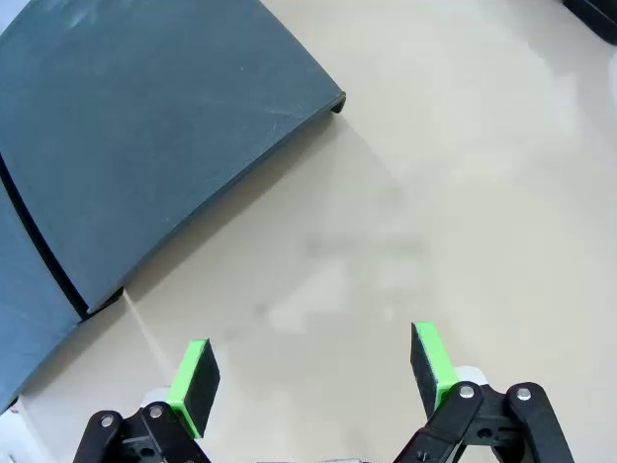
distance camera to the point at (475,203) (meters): 0.234
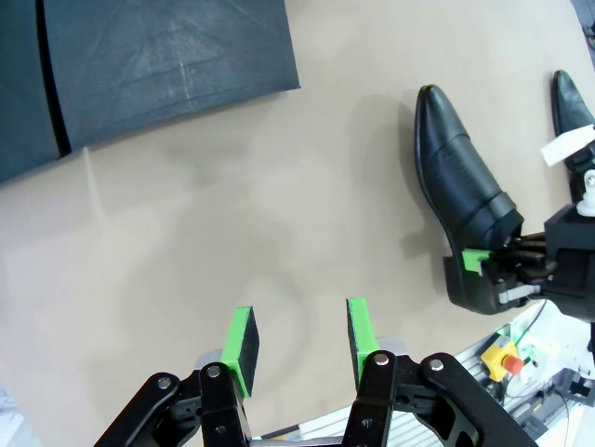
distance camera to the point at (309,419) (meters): 0.403
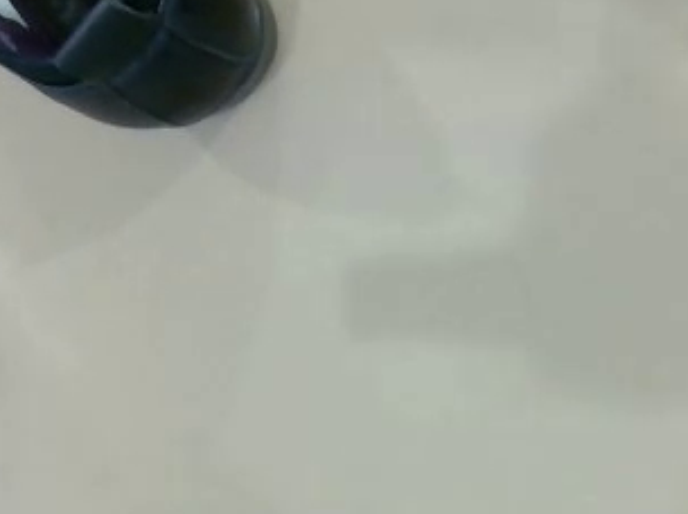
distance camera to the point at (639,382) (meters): 0.291
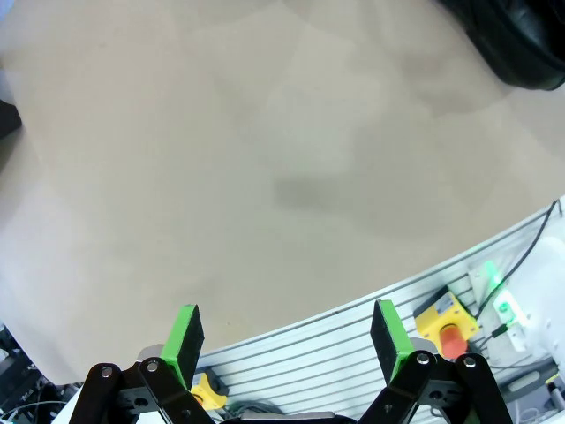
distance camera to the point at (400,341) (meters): 0.103
